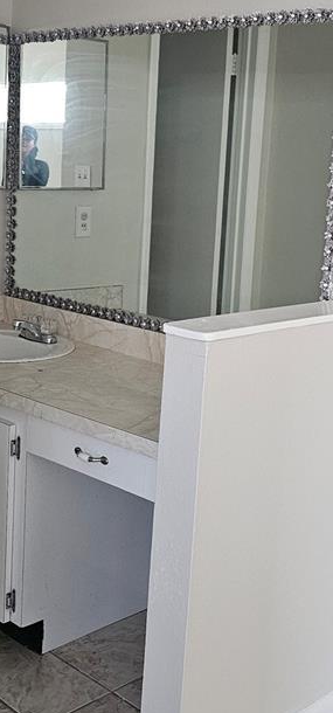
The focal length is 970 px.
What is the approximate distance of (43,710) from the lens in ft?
7.45

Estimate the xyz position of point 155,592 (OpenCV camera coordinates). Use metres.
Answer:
(-0.02, 0.45, 1.88)

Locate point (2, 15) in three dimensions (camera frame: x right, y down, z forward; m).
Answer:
(-0.51, -1.07, 3.00)

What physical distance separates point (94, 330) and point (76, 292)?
14 cm

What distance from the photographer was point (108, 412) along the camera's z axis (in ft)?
7.15

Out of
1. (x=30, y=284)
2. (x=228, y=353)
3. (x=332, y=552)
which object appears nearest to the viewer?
(x=228, y=353)

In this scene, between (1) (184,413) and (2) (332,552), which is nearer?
(1) (184,413)

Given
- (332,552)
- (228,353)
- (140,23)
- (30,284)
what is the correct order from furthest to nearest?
(30,284)
(140,23)
(332,552)
(228,353)

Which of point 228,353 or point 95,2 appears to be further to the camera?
point 95,2

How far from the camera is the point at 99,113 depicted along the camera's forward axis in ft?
8.99

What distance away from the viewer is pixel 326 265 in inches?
87.8

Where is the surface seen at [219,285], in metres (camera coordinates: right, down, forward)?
(0.14, -0.18, 2.48)

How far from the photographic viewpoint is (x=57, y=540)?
245cm

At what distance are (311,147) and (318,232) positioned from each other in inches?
7.8

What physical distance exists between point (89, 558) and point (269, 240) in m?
0.94

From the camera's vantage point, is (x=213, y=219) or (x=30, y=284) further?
(x=30, y=284)

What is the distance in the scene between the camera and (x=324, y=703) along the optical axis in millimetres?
2267

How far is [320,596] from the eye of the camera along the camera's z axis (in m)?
2.17

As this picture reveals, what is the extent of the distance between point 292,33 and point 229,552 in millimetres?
1207

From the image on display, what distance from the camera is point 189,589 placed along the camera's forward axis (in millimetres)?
1821

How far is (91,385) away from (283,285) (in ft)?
1.75

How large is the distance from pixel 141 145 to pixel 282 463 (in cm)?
109

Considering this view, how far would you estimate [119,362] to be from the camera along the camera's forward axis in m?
2.65
